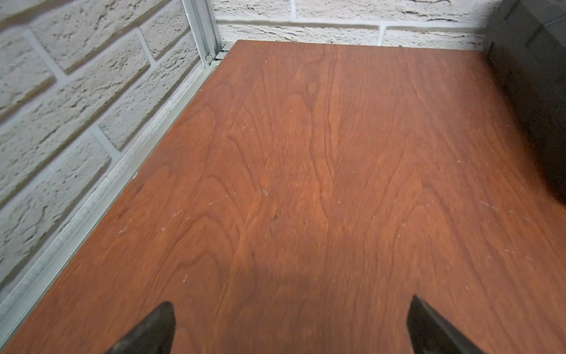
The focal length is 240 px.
### From this vantage point, how far off is the spot at pixel column 291, row 173, in inches? No need to be exact. Write numbers in words.
Nine inches

### By what amount is the spot at pixel column 429, row 43 deeper than the spot at pixel column 98, row 256, in inches? No need to be exact. Write numbers in words.
Six inches

### Q: distance between the spot at pixel column 98, row 256 and the spot at pixel column 480, row 29, in inches? No need to be exact. Write numbers in words.
Twenty-one inches

